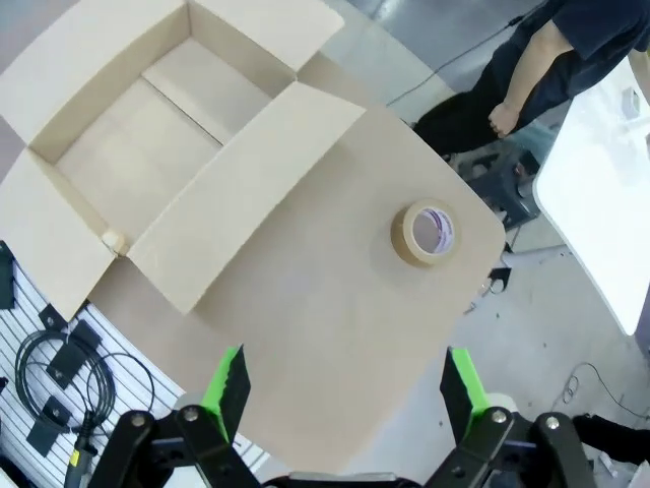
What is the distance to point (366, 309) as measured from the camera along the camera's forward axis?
1.917ft

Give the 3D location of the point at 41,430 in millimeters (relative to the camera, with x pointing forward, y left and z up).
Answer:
(526, 603, -373)

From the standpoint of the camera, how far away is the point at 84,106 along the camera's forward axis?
45.6 centimetres

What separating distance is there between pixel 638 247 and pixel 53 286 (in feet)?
4.599

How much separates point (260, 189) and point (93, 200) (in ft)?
1.007

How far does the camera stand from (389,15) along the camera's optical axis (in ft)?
5.693

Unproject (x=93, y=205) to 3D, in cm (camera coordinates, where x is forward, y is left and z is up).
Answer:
(49.7, 37.3, 7.7)

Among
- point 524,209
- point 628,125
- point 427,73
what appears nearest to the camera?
point 628,125

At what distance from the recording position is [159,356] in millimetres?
500

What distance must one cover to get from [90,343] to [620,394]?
308.4cm

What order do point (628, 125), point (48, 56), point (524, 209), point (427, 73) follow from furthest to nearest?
1. point (427, 73)
2. point (524, 209)
3. point (628, 125)
4. point (48, 56)

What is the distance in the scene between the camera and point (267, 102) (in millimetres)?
579

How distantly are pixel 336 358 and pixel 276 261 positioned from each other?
181mm

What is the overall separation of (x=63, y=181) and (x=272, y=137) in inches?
13.59

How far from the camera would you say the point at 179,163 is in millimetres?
537

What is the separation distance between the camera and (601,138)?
2.705 ft

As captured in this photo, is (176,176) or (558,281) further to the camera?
(558,281)

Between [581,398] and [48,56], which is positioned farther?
[581,398]

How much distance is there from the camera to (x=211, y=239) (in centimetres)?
40.5

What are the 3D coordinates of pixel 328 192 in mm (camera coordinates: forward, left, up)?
(590, -4, 100)

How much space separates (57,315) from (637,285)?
4.908 feet

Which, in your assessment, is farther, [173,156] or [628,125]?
[628,125]

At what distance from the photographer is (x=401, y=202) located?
619mm
